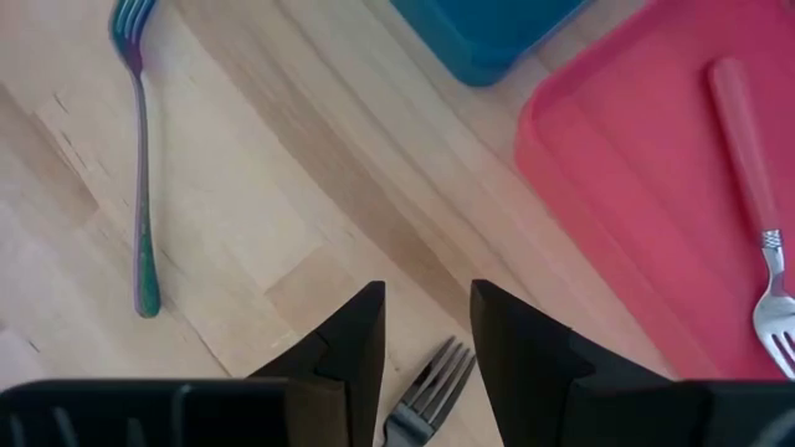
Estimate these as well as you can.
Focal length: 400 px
Is the dark grey fork near (427, 391) the wrong answer to 'which is more to the left in this image, the dark grey fork near (427, 391) or the pink-handled fork near (745, 148)?'
no

Wedging a spacer between the pink-handled fork near (745, 148) and the dark grey fork near (427, 391), should it be placed just left or right of the dark grey fork near (427, 391) in the image?
right

